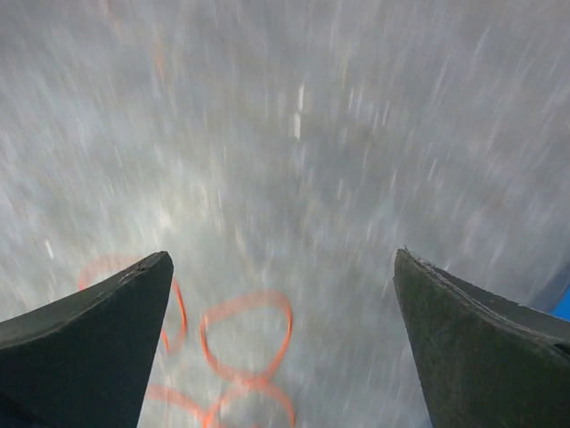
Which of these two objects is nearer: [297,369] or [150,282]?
[150,282]

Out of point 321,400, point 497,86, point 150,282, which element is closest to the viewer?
point 150,282

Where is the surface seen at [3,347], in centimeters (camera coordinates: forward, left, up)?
(6.2, 4.6, -2.2)

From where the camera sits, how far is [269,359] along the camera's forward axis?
307mm

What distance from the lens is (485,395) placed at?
3.27 inches

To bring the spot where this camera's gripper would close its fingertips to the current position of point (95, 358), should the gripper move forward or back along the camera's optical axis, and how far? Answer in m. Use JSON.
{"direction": "back", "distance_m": 0.058}

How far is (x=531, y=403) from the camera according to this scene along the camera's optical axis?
68 mm

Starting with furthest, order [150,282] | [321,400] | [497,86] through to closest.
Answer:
[497,86] > [321,400] > [150,282]

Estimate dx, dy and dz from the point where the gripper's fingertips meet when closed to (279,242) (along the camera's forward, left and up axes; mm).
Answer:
(169, 3, -6)

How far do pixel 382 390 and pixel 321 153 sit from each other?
0.196 meters

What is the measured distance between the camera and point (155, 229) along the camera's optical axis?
32.4 centimetres

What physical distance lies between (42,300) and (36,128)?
15.1 cm

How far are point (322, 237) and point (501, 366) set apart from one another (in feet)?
0.793

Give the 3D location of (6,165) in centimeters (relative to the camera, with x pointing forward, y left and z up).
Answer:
(33.7, 24.6, 4.3)

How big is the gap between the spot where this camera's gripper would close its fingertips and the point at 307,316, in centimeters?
17.4

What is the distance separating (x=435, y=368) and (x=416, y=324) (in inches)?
0.73

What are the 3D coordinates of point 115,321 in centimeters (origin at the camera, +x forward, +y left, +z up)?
(10.2, 4.5, -2.8)

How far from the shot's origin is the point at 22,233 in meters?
0.329

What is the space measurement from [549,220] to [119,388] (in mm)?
337

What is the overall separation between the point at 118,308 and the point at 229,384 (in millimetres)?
231

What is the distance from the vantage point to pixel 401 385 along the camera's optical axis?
300mm

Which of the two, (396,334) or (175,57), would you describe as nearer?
(396,334)

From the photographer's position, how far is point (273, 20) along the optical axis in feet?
1.130

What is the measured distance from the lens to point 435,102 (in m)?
0.329

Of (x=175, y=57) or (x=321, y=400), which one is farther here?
(x=175, y=57)

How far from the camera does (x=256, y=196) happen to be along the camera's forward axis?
32.4cm

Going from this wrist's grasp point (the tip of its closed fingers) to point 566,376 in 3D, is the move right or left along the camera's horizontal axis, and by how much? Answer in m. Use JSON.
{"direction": "right", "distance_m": 0.045}
